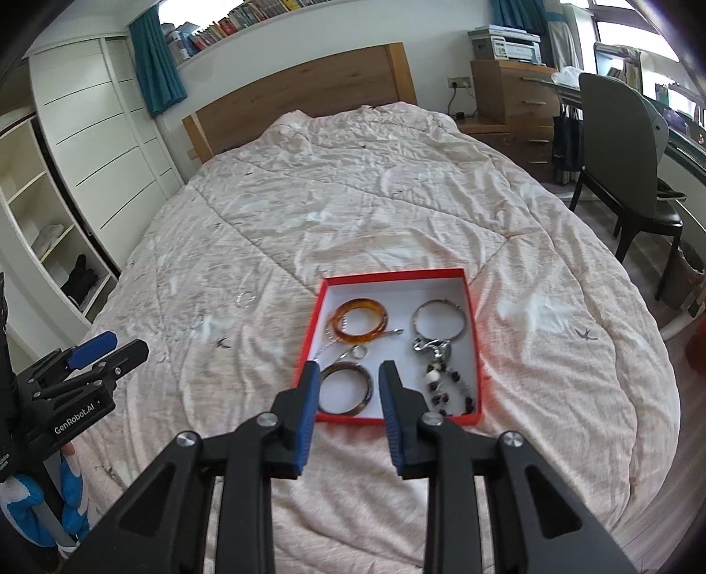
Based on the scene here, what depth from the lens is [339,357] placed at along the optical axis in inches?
13.62

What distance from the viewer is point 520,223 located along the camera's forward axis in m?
0.412

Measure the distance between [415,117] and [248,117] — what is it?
3.687 ft

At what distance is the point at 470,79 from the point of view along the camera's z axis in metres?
1.257

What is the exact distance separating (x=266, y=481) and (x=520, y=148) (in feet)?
6.227

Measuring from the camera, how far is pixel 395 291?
39.6 cm

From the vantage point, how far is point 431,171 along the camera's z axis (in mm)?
648

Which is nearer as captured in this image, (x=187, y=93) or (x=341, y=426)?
(x=341, y=426)

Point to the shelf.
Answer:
[229,22]

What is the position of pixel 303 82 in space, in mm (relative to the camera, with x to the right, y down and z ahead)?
(-287, -1355, 1292)

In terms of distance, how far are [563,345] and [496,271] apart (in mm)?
147

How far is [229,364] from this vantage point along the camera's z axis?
1.238 ft

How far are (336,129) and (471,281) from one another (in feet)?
3.573

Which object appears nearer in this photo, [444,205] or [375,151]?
[444,205]

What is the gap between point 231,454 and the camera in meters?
0.059

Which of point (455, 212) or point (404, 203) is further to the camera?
point (404, 203)

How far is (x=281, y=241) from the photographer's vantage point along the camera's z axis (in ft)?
1.889

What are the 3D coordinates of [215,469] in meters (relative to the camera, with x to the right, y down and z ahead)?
(-0.039, 0.050, 0.060)
